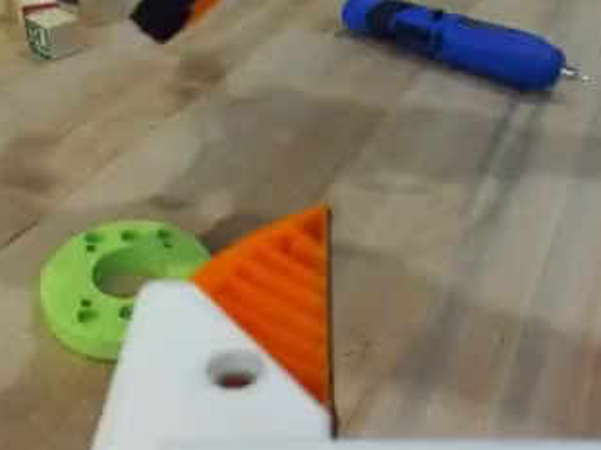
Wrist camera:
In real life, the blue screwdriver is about 0.222 meters long.
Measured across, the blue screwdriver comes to 0.041 meters.
